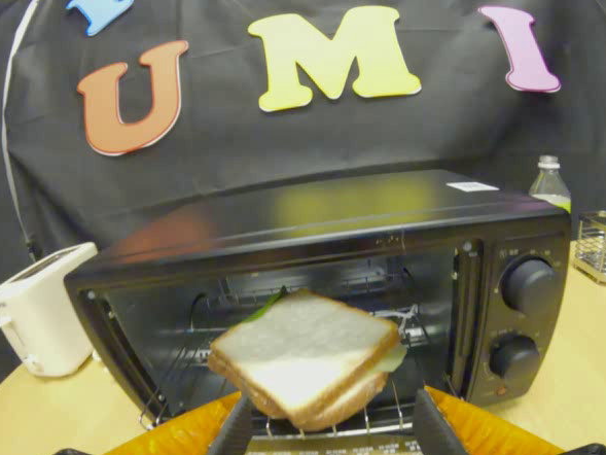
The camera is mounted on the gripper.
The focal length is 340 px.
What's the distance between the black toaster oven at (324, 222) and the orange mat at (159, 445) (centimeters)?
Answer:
approximately 15 centimetres
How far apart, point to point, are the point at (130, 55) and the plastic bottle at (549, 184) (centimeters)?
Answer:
approximately 93 centimetres
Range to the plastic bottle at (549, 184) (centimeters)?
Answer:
approximately 34 centimetres
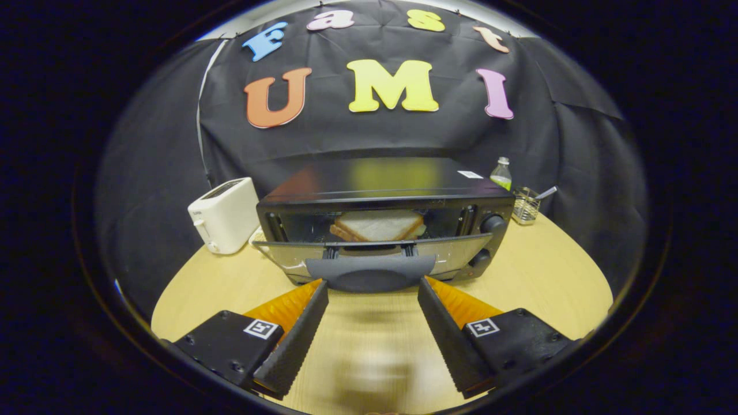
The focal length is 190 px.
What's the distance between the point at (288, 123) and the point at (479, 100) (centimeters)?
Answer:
approximately 77 centimetres
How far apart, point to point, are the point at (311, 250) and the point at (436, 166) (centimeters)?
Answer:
approximately 25 centimetres
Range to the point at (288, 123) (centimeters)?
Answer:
approximately 58 centimetres
